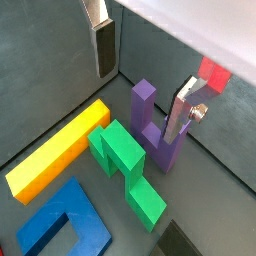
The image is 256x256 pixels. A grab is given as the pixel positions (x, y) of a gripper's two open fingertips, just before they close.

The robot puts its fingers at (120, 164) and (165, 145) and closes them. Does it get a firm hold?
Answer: No

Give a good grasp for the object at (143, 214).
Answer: [[109, 192], [134, 132]]

